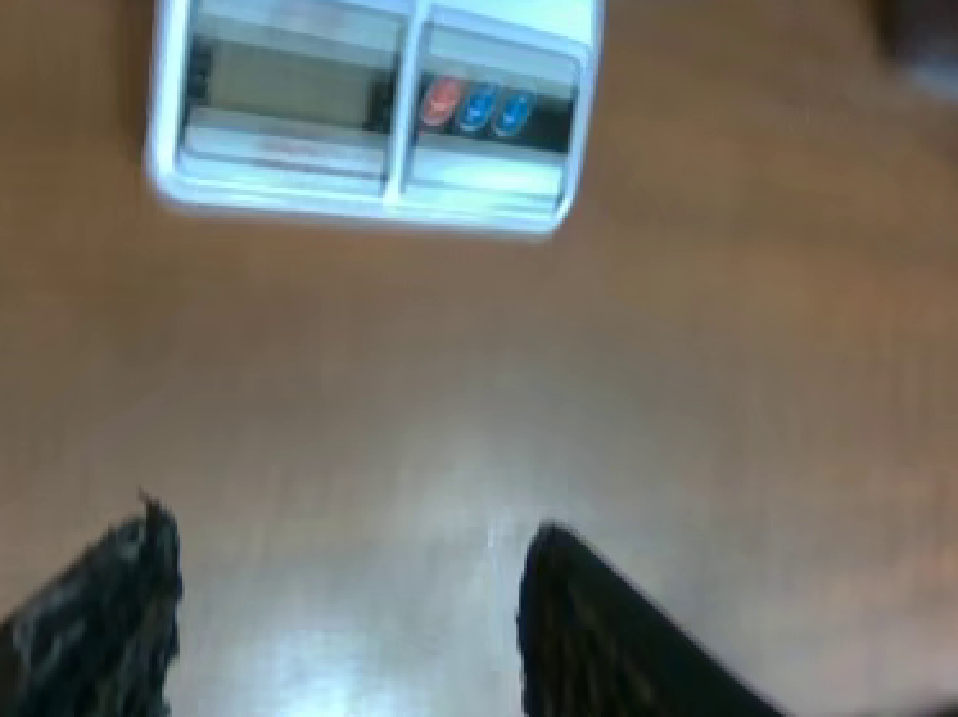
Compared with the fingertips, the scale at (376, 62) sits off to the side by 0.4cm to the right.
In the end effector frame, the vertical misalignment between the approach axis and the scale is 1.7cm up.
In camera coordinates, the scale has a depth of 25.5cm.
